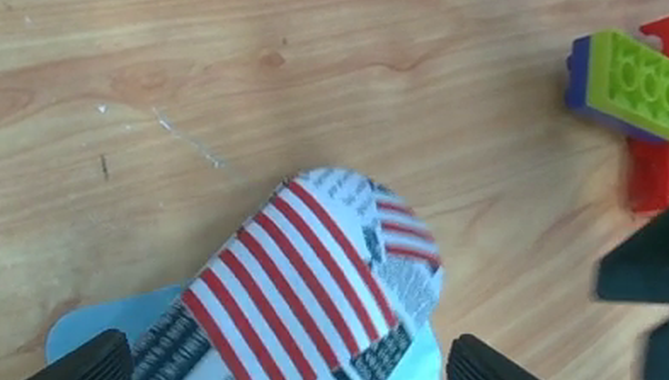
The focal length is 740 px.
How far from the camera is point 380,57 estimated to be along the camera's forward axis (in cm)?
28.1

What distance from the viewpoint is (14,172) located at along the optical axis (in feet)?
0.640

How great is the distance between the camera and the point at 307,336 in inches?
7.74

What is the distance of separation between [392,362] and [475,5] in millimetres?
168

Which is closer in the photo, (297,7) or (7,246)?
(7,246)

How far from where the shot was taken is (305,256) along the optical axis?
207mm

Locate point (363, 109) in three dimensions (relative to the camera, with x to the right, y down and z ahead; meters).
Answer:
(0.010, -0.029, 0.273)

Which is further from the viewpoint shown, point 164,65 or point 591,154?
point 591,154

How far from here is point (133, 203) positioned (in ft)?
0.704

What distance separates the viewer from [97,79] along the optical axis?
8.38 inches

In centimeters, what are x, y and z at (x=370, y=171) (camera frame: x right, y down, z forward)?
(1.3, -0.6, 27.1)

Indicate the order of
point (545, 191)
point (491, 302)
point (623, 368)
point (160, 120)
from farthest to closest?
1. point (623, 368)
2. point (545, 191)
3. point (491, 302)
4. point (160, 120)

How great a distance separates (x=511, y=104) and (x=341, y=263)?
0.148 meters

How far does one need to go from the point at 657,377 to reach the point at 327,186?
10.3cm

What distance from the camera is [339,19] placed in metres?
0.272

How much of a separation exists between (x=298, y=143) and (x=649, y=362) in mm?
133

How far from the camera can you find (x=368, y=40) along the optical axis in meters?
0.279

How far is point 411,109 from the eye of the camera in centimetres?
28.8

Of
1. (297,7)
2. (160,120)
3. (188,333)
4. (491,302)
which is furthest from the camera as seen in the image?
(491,302)

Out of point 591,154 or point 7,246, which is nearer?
point 7,246

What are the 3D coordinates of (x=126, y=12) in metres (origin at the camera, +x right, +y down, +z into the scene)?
(-0.062, -0.053, 0.221)

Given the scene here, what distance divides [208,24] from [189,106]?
0.028 metres

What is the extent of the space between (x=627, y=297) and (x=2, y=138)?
18.3 cm
